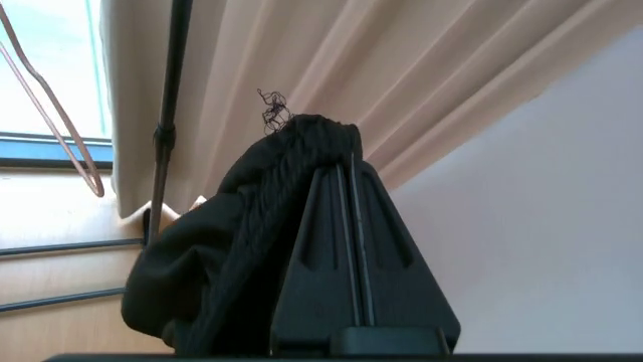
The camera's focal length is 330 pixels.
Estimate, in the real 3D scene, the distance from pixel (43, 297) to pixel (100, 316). About 159 millimeters, straight-line.
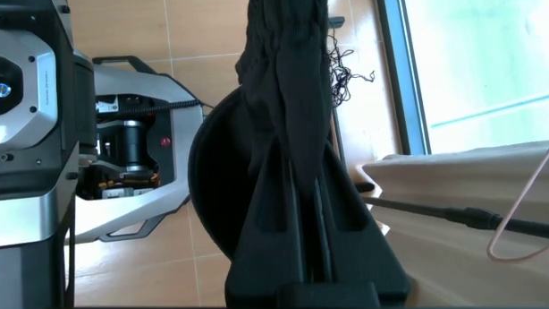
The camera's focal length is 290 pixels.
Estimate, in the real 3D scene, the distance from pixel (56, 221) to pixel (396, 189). About 1088 millimeters, straight-line.
